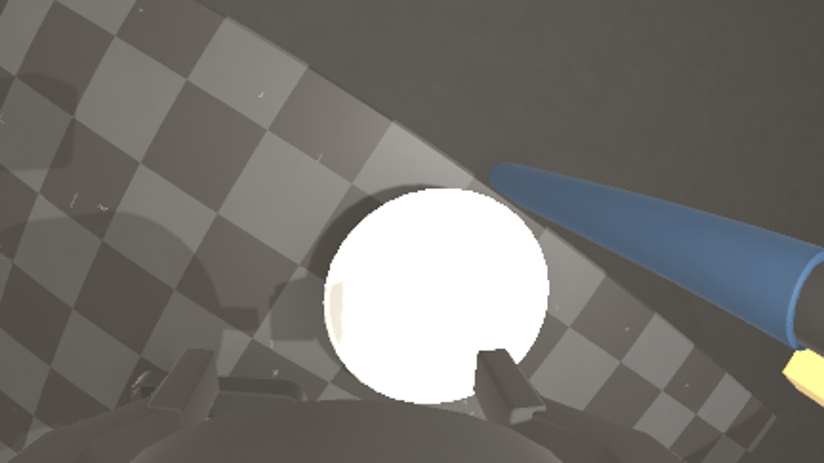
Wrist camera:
Operator: Determine whether the gripper is lined up with the bowl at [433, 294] to a tolerance of 1 in. (yes/no)
Robot: no
Operator: How far does the surface at [315, 366] sit from the gripper fingertips? Reply in plain English.
Robot: It's 6.1 in.
Operator: Is the surface at [399, 389] left or right of the gripper, and by how much? Reply in plain English.
Robot: 1.2 in to the right, more or less.
